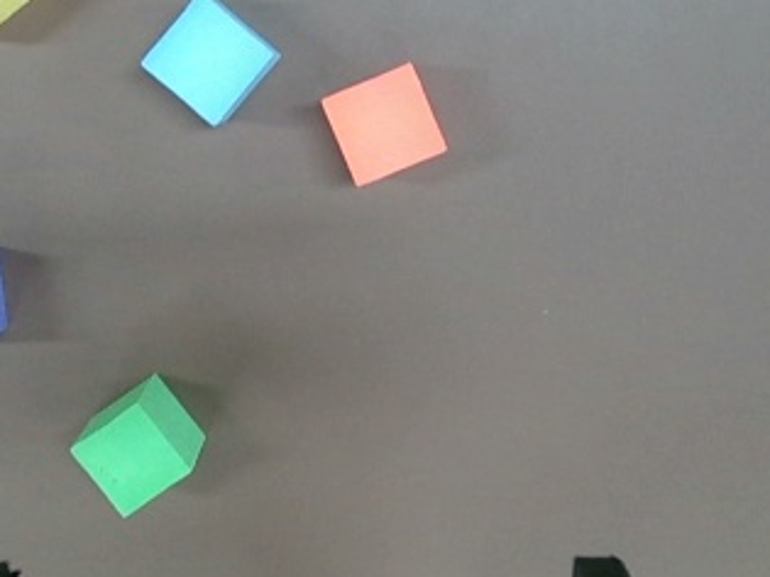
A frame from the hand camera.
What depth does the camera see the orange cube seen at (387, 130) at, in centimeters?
Somewhere near 60.0 cm.

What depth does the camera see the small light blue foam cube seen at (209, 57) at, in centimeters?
Somewhere near 59.1 cm.

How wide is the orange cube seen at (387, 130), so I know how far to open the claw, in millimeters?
That'd be about 62 mm.

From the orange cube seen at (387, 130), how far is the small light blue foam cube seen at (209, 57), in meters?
Looks like 0.121 m.

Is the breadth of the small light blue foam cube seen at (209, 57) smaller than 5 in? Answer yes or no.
Yes

